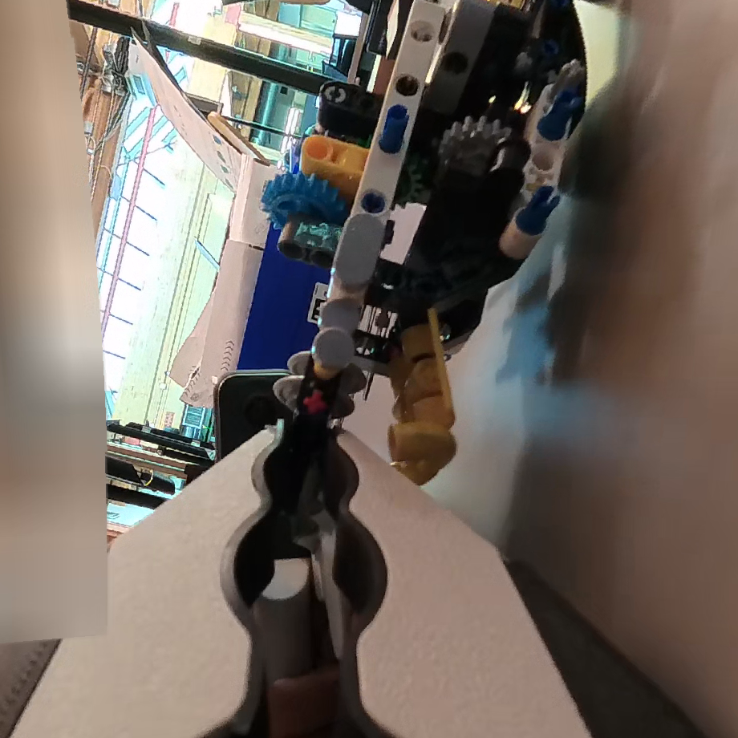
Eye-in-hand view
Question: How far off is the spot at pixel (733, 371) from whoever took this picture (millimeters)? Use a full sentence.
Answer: The depth of the spot at pixel (733, 371) is 96 millimeters.

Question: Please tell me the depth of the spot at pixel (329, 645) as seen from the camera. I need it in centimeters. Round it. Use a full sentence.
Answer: The z-distance from the camera to the spot at pixel (329, 645) is 23 centimeters.

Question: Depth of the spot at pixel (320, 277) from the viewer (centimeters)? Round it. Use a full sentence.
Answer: In this image, the depth of the spot at pixel (320, 277) is roughly 68 centimeters.

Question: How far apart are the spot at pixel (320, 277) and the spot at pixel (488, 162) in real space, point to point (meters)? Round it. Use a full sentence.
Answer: The real-world distance between the spot at pixel (320, 277) and the spot at pixel (488, 162) is approximately 0.55 meters.

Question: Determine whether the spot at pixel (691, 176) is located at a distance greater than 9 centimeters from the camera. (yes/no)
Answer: Yes

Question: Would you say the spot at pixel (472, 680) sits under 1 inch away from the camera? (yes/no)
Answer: No

